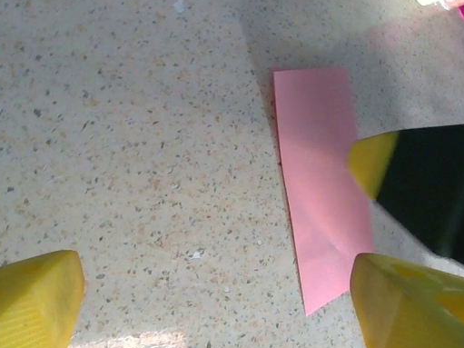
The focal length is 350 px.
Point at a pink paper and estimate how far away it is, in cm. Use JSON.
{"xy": [314, 109], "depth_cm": 31.1}
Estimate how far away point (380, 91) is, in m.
0.381
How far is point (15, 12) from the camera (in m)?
0.179
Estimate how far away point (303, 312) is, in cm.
27.9
